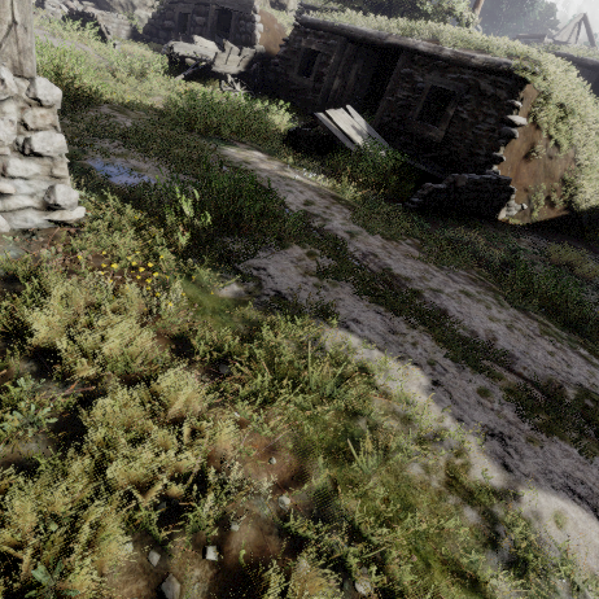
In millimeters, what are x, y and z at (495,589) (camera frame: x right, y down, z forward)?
(1001, 1480, 2168)

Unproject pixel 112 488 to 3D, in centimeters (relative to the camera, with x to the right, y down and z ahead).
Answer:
(-93, 94, 205)

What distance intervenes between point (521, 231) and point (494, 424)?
7.42 meters

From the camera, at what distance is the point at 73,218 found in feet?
12.7

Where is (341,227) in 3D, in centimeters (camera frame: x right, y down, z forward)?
(58, -101, 582)

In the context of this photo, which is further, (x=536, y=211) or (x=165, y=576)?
(x=536, y=211)

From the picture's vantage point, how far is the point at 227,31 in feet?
68.2

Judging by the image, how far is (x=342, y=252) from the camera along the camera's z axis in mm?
4930

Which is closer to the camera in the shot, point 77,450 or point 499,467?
point 77,450

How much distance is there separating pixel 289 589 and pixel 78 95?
8012 millimetres

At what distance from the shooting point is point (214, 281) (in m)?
3.78

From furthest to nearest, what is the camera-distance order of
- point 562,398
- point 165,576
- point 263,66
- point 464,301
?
1. point 263,66
2. point 464,301
3. point 562,398
4. point 165,576

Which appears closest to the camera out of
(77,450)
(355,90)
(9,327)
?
(77,450)

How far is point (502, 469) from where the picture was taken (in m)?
2.79

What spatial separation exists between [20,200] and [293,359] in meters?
2.78

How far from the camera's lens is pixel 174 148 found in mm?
6559

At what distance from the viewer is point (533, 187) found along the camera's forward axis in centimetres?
992

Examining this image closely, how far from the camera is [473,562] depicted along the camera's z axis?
2289 millimetres

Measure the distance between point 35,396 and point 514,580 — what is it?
2.80 metres

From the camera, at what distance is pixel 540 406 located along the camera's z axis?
11.9 feet

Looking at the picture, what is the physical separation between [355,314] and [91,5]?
25.3m

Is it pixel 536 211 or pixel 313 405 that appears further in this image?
pixel 536 211

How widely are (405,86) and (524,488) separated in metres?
10.8
